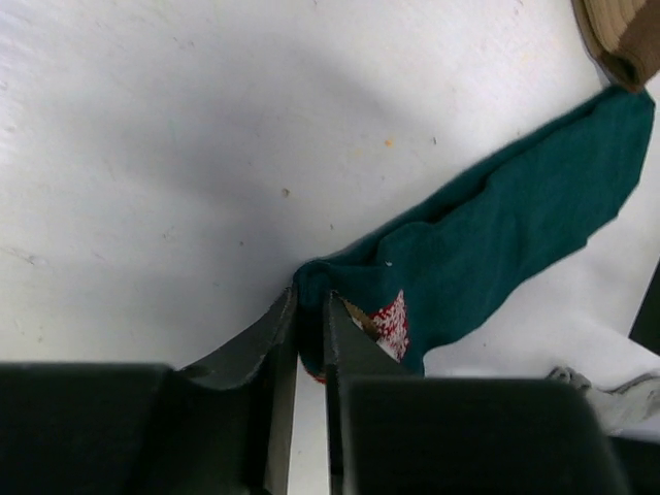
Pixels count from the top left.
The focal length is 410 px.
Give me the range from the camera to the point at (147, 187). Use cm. 11.6 centimetres
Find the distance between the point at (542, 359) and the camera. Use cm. 30.1 centimetres
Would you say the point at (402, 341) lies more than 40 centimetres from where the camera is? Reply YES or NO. NO
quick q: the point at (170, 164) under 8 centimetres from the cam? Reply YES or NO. NO
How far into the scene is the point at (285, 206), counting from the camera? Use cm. 14.1 centimetres
